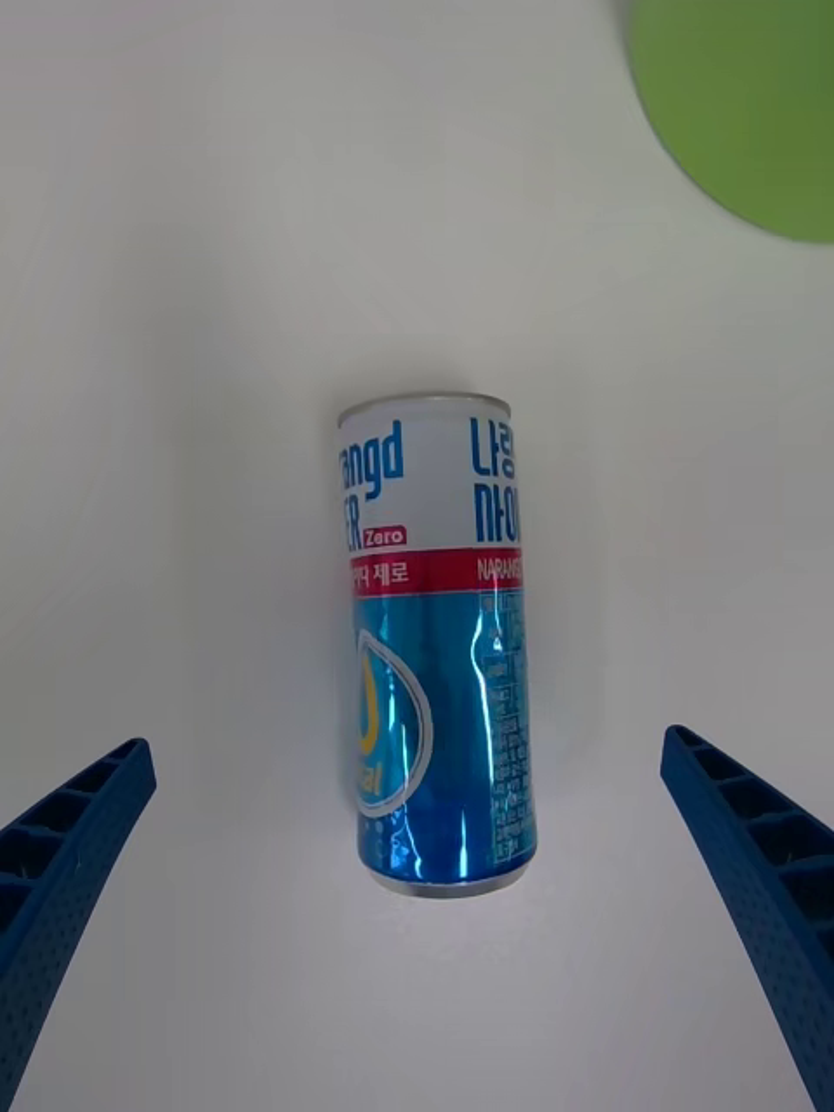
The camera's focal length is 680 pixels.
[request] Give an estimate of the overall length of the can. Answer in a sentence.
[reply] I'd put the can at 13.2 centimetres.
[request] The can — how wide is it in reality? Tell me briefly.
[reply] About 4.8 centimetres across.
